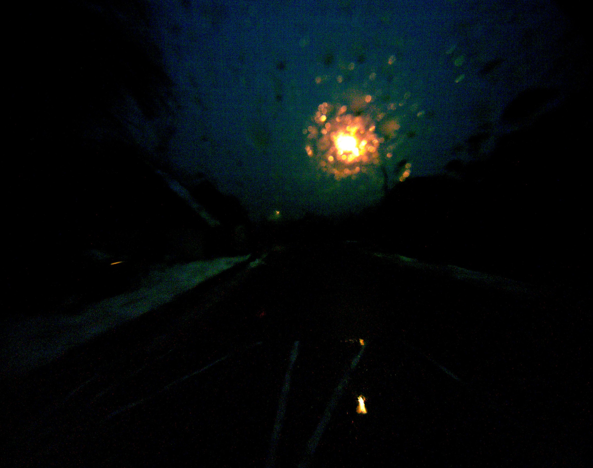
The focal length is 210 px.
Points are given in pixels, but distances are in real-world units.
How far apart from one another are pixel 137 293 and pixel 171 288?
2.64ft

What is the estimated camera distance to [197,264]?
42.2 ft

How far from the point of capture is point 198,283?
6770 millimetres

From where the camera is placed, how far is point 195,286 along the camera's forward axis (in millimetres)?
6501

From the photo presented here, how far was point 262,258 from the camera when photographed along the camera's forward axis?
604 inches

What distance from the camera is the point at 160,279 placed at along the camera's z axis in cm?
788

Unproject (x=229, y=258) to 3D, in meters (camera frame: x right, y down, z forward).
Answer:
(-5.54, 1.76, 16.85)

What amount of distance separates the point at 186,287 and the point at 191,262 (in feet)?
30.1

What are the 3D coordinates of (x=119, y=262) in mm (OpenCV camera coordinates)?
(-4400, 638, 5131)

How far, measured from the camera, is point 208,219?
15.9 m

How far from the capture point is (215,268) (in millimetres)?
9807

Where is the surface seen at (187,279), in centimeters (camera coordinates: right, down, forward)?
(-395, 152, 743)

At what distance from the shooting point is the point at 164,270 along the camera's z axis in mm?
10708

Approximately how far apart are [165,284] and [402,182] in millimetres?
39153

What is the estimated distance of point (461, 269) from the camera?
8254mm
